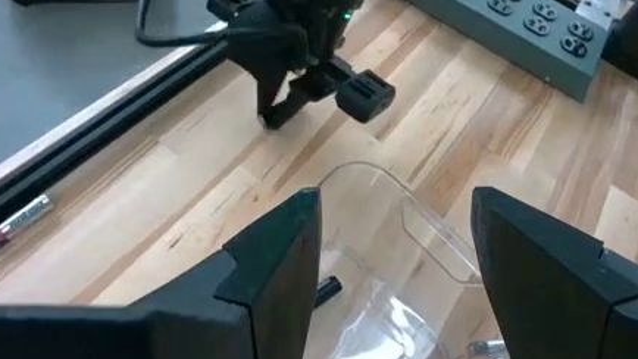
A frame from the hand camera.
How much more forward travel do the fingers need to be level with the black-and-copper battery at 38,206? It's 22.0 centimetres.
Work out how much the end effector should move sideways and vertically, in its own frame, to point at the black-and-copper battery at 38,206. To center the black-and-copper battery at 38,206 on the tool axis, the gripper moves 25.6 centimetres to the left and 12.4 centimetres down.
